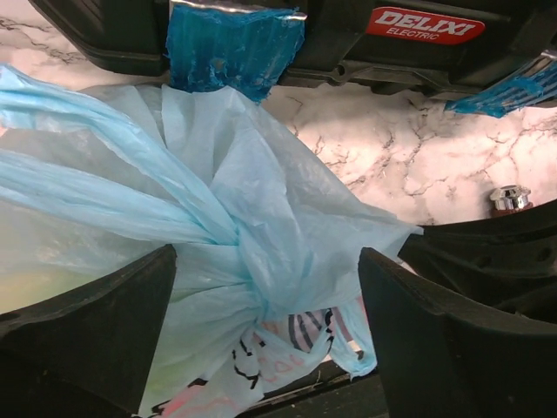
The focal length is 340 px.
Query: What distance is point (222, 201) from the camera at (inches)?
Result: 6.7
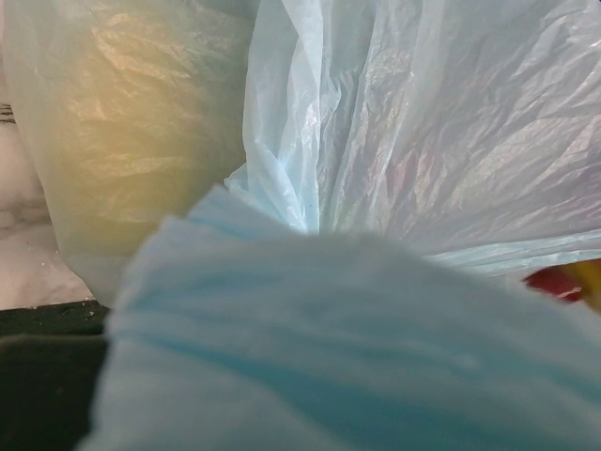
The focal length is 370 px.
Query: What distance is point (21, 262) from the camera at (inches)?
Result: 6.9
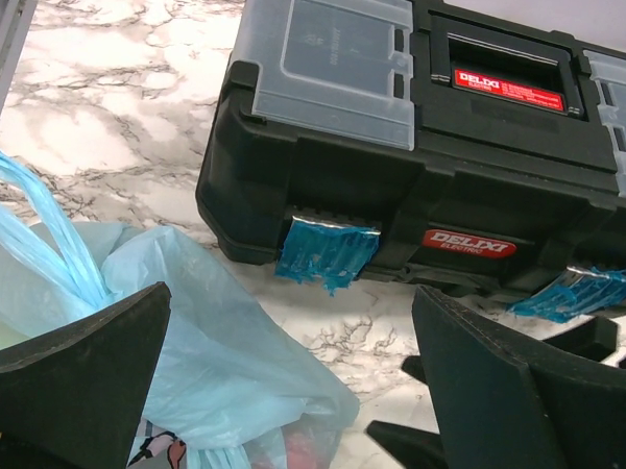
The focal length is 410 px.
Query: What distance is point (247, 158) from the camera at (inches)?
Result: 9.8
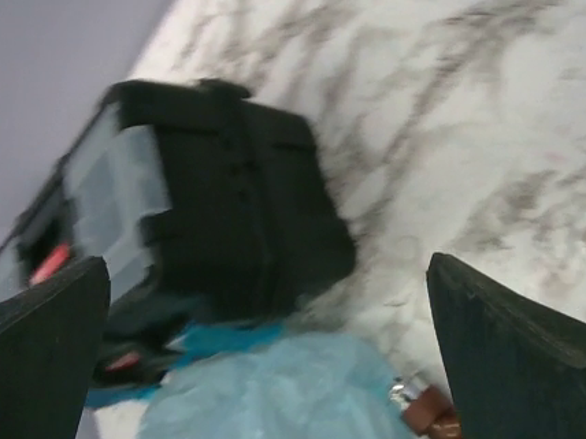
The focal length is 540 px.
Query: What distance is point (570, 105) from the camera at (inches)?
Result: 14.4
